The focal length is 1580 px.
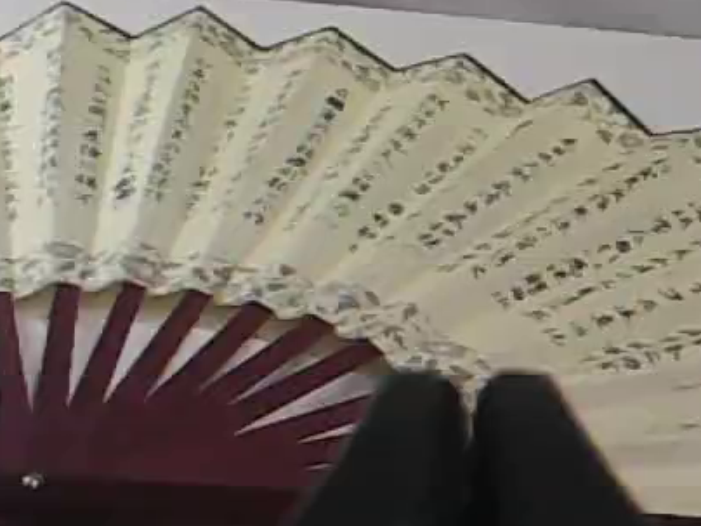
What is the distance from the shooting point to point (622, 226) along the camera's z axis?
20.66 inches

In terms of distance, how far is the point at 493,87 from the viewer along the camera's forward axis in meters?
0.61

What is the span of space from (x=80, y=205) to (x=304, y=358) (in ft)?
0.37

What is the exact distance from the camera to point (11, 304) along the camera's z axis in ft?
1.57

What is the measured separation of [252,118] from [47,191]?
8.7 cm

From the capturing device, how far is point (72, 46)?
617mm

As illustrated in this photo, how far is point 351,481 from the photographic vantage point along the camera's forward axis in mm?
97

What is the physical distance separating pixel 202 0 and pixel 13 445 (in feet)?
1.01

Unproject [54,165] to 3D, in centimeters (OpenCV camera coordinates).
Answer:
(-10.2, -3.4, 54.7)

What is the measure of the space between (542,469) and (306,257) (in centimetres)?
40.4

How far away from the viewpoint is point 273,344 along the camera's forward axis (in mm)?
459

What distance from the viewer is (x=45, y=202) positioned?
528 mm

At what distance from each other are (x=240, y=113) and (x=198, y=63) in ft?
0.13

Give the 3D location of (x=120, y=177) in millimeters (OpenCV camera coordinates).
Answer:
(-79, -30, 542)

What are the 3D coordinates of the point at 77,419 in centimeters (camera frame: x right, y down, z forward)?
(-7.2, 4.1, 43.0)

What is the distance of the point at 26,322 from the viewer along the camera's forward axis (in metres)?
0.47

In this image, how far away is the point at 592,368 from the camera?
457 mm
